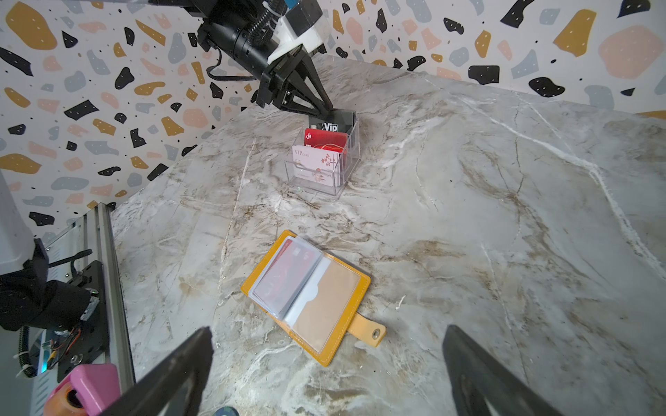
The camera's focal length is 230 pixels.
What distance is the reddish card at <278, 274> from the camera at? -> 12.6 inches.
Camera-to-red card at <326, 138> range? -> 15.3 inches.
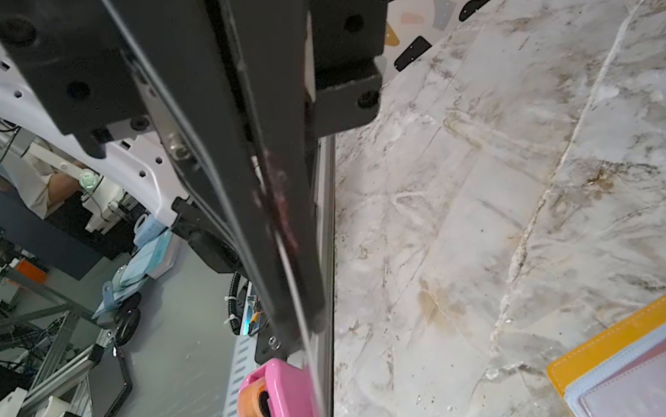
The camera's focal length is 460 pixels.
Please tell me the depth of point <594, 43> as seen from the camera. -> 15.9 inches.
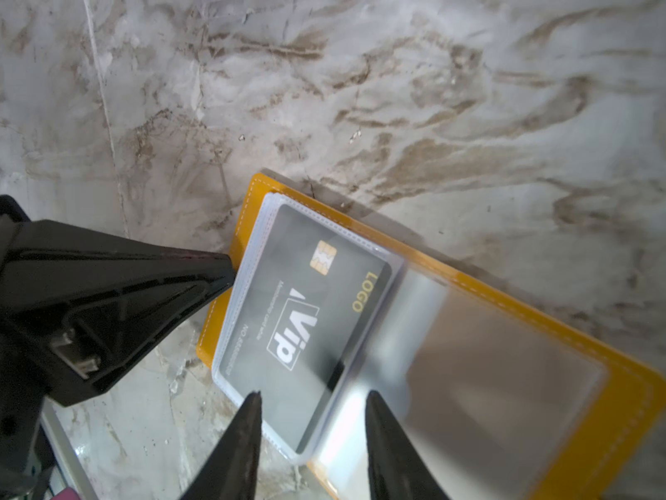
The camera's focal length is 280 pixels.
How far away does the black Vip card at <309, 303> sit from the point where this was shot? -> 4.5 inches.
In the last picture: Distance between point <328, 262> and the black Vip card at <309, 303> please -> 0.7 inches.
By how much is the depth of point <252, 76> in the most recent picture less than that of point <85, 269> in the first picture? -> 12.1 inches.
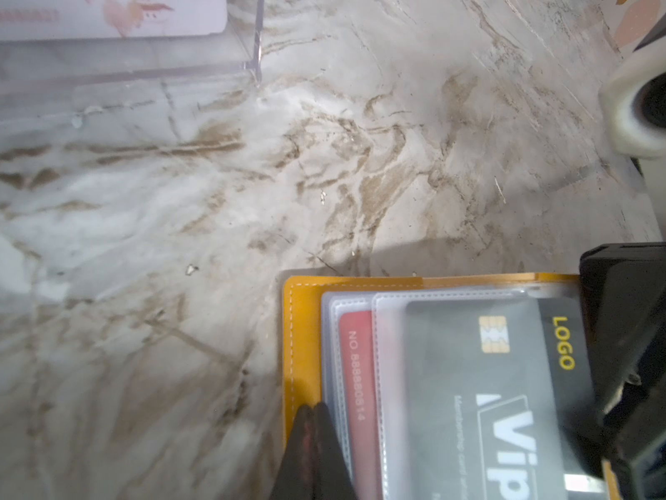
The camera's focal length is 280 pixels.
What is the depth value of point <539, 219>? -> 8.8 inches.
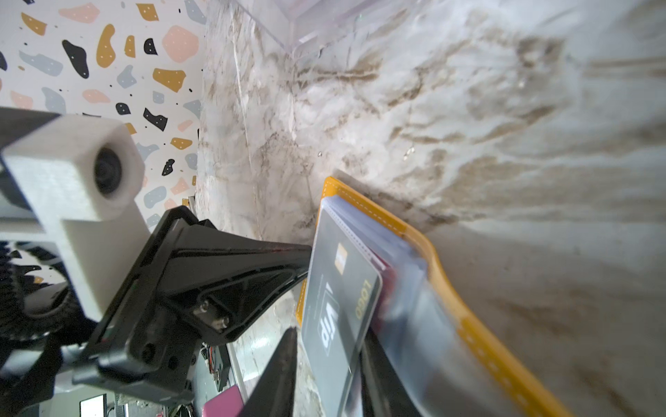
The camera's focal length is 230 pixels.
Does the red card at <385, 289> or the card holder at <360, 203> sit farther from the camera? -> The card holder.
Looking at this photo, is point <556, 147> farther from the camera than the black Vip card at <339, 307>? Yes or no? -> No.
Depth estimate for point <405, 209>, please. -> 3.9 inches.
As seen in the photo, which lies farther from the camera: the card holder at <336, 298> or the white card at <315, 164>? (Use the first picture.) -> The white card.
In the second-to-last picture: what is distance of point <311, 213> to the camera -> 4.9 inches.
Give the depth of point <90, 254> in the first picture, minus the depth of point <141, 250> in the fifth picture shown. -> 13.4 inches.
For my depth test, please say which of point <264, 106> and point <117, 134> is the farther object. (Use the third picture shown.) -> Point <117, 134>.
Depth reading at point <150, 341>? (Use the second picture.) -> 26.5 inches.
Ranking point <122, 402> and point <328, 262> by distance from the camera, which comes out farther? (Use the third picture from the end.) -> Point <122, 402>.
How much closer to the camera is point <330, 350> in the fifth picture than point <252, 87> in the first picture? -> 23.8 inches.
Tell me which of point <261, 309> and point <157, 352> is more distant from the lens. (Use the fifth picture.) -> Point <261, 309>.
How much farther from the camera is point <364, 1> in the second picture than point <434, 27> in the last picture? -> 2.0 inches.
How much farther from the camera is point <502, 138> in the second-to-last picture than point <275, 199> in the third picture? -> 4.2 inches.
